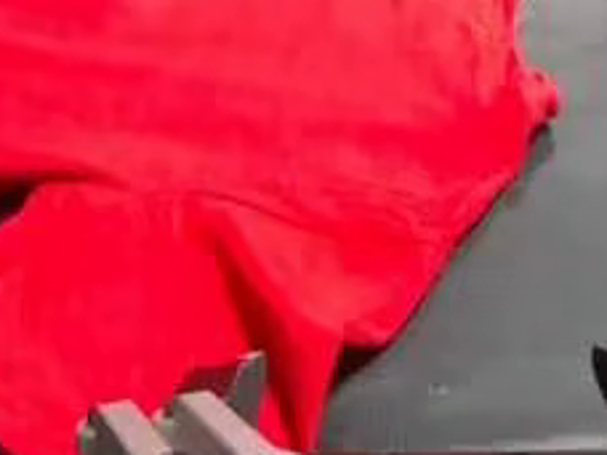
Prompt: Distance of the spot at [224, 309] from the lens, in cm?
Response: 27.7 cm.

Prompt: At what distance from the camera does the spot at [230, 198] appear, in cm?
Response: 31.2 cm.

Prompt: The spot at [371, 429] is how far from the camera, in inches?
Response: 10.1 in.

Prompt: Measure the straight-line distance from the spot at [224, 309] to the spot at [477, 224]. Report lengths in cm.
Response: 9.9 cm.

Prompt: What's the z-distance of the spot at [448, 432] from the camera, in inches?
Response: 10.0 in.

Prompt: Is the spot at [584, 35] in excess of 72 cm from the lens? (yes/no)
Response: No.

